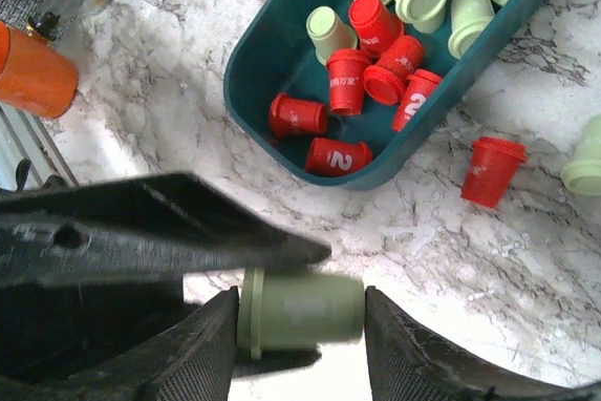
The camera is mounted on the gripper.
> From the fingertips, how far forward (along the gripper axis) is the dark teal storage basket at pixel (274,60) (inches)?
10 in in the pointing direction.
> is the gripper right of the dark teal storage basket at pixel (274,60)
Yes.
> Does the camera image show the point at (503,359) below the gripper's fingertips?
Yes.
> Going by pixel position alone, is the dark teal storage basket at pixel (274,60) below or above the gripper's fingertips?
In the shot, the dark teal storage basket at pixel (274,60) is above the gripper's fingertips.
